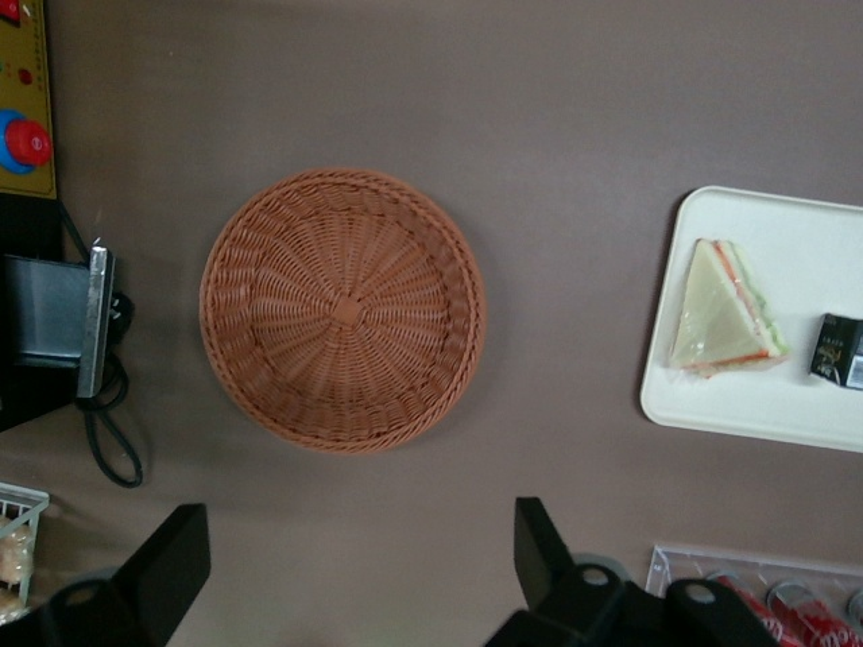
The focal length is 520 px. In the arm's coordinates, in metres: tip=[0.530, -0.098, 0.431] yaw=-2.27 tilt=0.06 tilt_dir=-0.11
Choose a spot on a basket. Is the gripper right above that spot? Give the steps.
Basket: at (343, 297)
Where the gripper would land: (434, 333)
Gap right in the image ≈ -0.099 m
Gap up in the image ≈ 0.041 m
Image right, in the arm's axes = (cos(yaw), sin(yaw)) = (cos(-2.27), sin(-2.27)) = (-0.644, -0.765)
Image up, in the arm's axes = (-sin(yaw), cos(yaw)) = (0.765, -0.644)
Move = gap right * image right + gap up * image up = -0.099 * (-0.644, -0.765) + 0.041 * (0.765, -0.644) = (0.095, 0.049) m
Goal = tip + move = (0.530, -0.098) + (0.095, 0.049) = (0.625, -0.049) m
Length of the move = sqrt(0.095^2 + 0.049^2) = 0.107 m
Lined up (within 0.02 m)? 0.107 >= 0.02, so no
